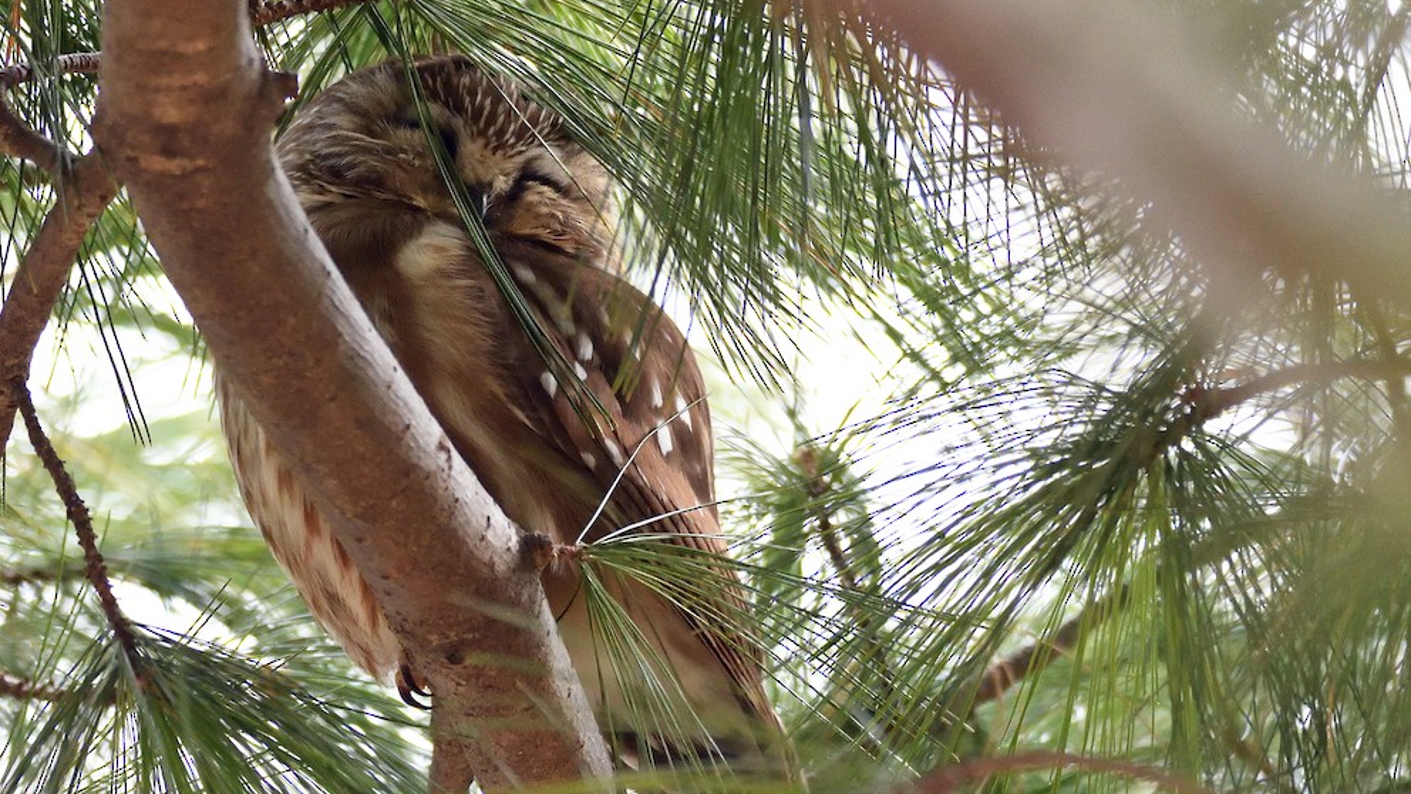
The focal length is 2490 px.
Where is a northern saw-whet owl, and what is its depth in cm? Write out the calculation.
Pixel: (521, 394)
Opposite edges: (367, 71), (694, 757)
Size in the image = sqrt((694 - 367)^2 + (757 - 71)^2) = 760 px
Actual size: about 18.9 cm
Depth = focal length * actual size / size in the image = 2490 * 18.9 / 760 = 61.9 cm
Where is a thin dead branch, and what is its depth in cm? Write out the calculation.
Pixel: (77, 521)
Opposite edges: (22, 386), (131, 648)
Size in the image = sqrt((131 - 22)^2 + (648 - 386)^2) = 284 px
Actual size: about 6.0 cm
Depth = focal length * actual size / size in the image = 2490 * 6.0 / 284 = 52.6 cm
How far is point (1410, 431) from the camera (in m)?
0.421
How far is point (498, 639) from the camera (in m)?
0.484
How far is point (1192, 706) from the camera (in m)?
0.456
